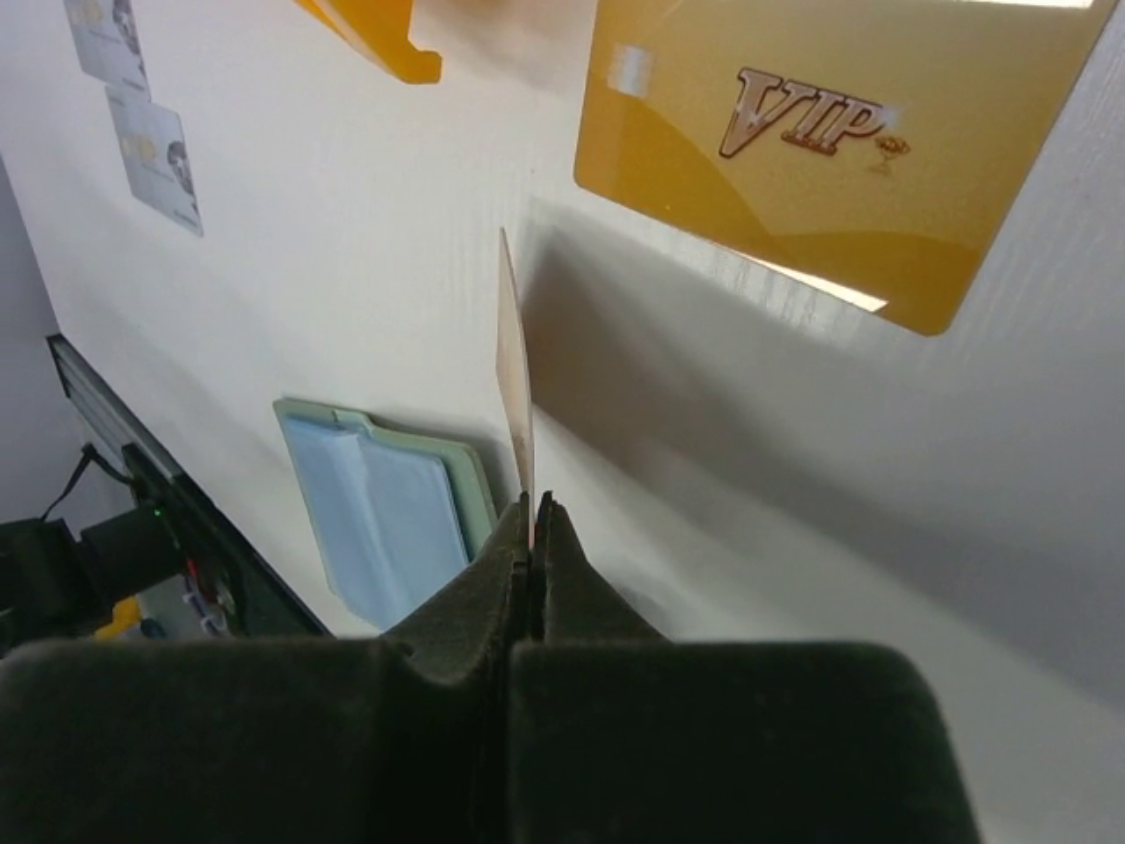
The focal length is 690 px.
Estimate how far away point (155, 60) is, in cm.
28.7
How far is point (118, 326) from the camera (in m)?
0.483
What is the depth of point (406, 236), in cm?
21.0
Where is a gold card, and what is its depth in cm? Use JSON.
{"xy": [853, 141], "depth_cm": 11.5}
